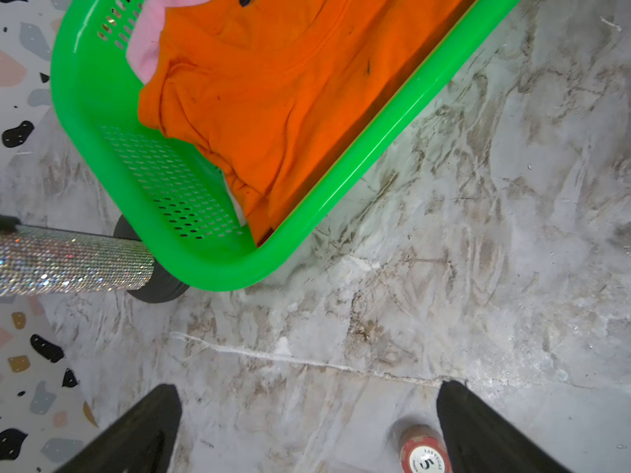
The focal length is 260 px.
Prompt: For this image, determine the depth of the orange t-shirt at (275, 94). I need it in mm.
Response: approximately 225 millimetres

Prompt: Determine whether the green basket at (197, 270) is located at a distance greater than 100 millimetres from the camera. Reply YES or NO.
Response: YES

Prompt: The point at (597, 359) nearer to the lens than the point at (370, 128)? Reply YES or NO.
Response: NO

